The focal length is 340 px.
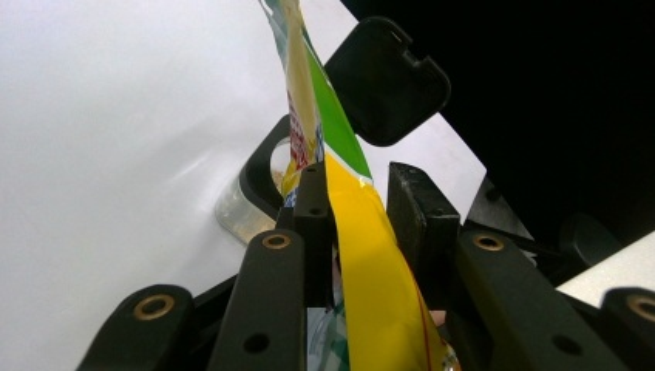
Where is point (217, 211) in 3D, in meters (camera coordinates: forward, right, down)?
(0.264, -0.087, 0.020)

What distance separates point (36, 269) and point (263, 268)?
0.208m

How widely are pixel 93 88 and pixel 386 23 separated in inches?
8.55

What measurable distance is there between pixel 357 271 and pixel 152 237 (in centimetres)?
20.6

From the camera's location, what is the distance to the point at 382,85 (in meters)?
0.215

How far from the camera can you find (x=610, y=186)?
110.9cm

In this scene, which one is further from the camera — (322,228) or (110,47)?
(110,47)

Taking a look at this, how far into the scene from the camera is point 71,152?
0.743 feet

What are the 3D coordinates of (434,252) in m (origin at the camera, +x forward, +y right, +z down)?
(0.080, 0.026, 0.016)

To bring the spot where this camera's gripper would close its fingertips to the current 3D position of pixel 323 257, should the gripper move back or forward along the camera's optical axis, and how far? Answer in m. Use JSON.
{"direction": "back", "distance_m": 0.027}

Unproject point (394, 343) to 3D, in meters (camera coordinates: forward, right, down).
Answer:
(0.067, 0.014, 0.032)

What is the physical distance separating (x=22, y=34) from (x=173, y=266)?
0.196 metres

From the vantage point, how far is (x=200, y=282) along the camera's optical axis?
0.240 meters

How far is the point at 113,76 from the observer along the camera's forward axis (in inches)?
10.19

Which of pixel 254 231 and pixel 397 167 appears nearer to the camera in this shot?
pixel 397 167

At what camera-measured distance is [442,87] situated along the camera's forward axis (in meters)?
0.203

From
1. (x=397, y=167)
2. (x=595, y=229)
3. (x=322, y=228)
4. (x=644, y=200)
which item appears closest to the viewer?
(x=322, y=228)

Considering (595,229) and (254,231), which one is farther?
(595,229)

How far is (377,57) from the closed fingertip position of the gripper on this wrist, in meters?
0.125

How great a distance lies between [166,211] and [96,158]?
0.192 ft

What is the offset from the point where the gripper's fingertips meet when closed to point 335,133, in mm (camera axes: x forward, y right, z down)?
(12, -7, -21)

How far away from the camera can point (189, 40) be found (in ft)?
1.000

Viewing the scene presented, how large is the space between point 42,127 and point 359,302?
257mm

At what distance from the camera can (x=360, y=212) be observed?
0.089 metres

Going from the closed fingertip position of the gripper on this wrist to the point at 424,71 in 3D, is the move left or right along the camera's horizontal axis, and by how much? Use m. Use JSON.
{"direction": "right", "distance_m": 0.048}

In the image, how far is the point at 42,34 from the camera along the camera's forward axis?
24.3 centimetres

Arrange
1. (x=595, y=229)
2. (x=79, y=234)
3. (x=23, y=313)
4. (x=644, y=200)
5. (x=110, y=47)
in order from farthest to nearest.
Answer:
(x=644, y=200), (x=595, y=229), (x=110, y=47), (x=79, y=234), (x=23, y=313)
